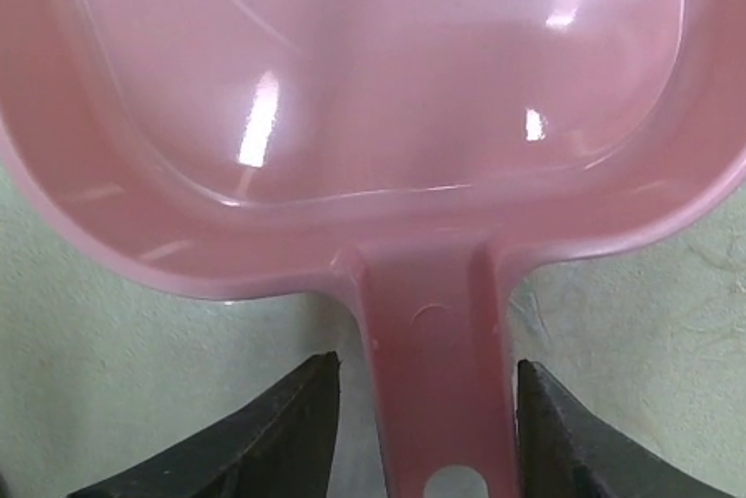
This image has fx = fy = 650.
> How far from the tips of my gripper is the pink dustpan, in inches? Tell me briefly.
Close to 2.5 inches.
